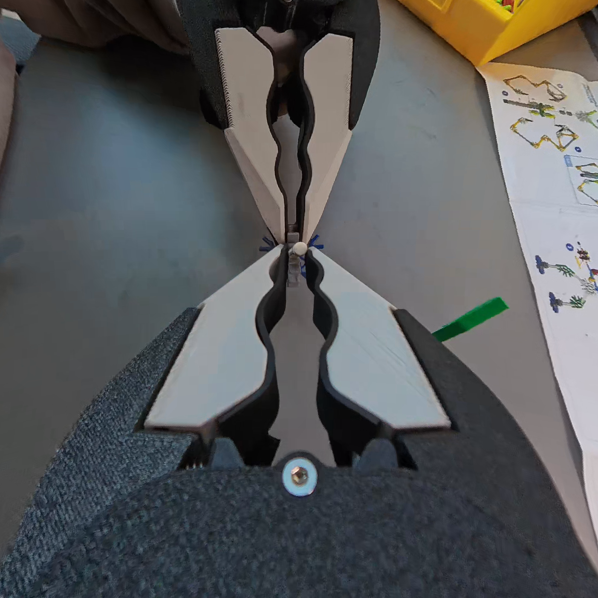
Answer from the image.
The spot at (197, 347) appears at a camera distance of 8.3 cm.
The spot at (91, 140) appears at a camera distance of 21.5 cm.
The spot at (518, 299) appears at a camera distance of 22.4 cm.
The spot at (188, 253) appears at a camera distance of 19.8 cm.
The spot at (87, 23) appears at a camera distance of 22.3 cm.
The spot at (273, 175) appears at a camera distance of 14.6 cm.
